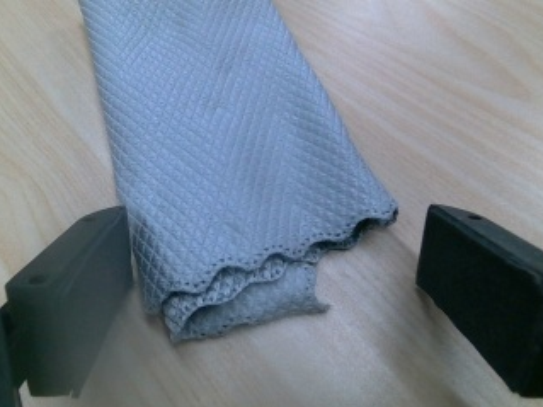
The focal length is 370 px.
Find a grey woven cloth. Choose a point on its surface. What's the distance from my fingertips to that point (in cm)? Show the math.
Where the fingertips would meet: at (270, 225), depth: about 11.2 cm
Grey woven cloth: at (252, 191), depth: about 10.6 cm
Forward = object depth - fingertip depth = 10.6 - 11.2 = -0.6 cm
Right of the fingertips: about -0.6 cm
Down from the fingertips: about -1.0 cm
Straight-line distance = sqrt(forward^2 + right^2 + down^2) = sqrt((-0.6)^2 + (-0.6)^2 + (-1.0)^2) = 1.3 cm
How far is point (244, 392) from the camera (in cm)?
8.9
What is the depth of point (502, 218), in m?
0.110
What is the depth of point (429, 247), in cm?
8.4
